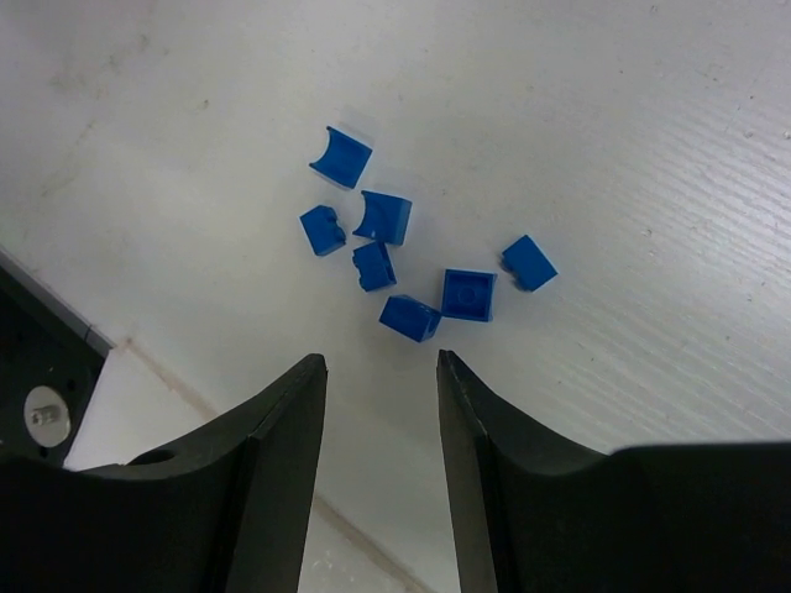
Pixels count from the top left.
Looking from the camera, where would a wedge on the small blue brick @ 319,222 stop it from drifting sideways into the tiny blue plastic brick @ 467,290, right or left?
right
If this photo were turned upside down, would the tiny blue plastic brick @ 467,290 show up to the right or left of the small blue brick @ 319,222?
left
